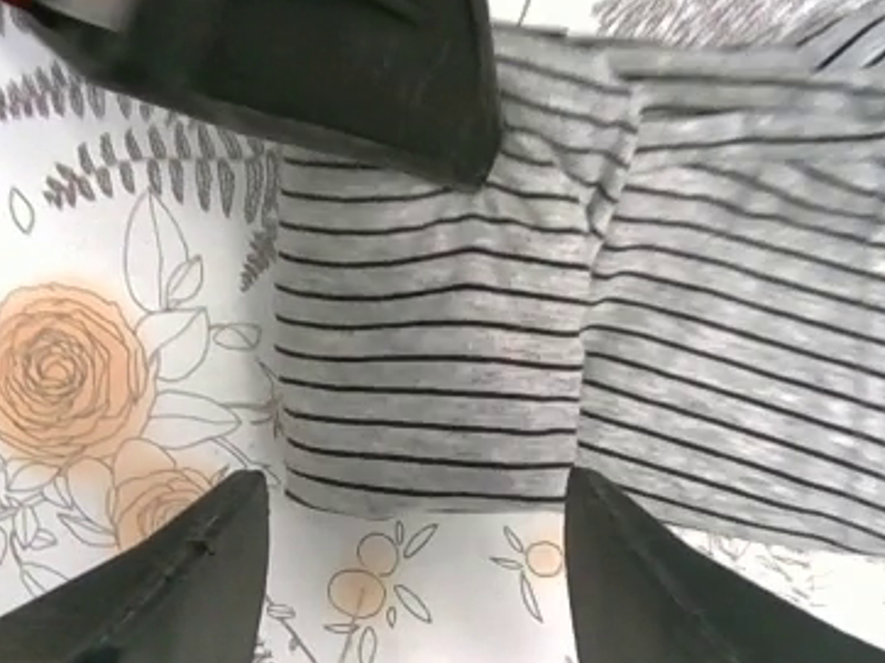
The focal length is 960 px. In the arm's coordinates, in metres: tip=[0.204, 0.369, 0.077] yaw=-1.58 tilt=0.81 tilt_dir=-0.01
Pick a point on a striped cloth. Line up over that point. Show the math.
Striped cloth: at (741, 280)
Going straight down, the gripper lands at: (416, 462)
Gap right in the image ≈ 0.064 m
Gap up in the image ≈ 0.035 m
Image right, in the arm's axes = (cos(yaw), sin(yaw)) = (cos(-1.58), sin(-1.58)) = (-0.009, -1.000)
Image up, in the arm's axes = (-sin(yaw), cos(yaw)) = (1.000, -0.009)
Move = gap right × image right + gap up × image up = 0.064 × (-0.009, -1.000) + 0.035 × (1.000, -0.009) = (0.034, -0.064) m
New position = tip + move = (0.204, 0.369) + (0.034, -0.064) = (0.238, 0.305) m
Distance to move = √(0.034² + (-0.064)²) = 0.072 m
Already lined up (within 0.02 m)? 0.072 ≥ 0.02, so no
